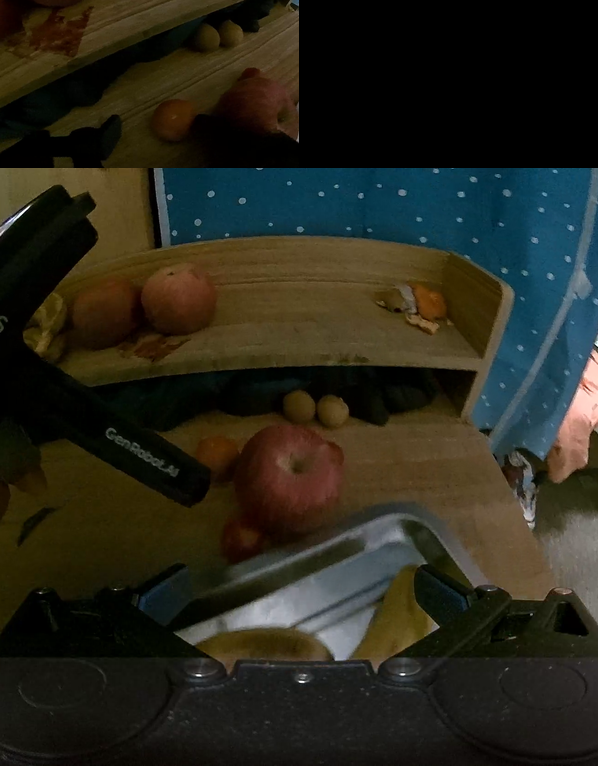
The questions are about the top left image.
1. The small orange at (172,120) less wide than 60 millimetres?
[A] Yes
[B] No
[A]
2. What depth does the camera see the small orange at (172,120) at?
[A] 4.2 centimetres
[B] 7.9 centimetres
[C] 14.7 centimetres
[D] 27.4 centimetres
[C]
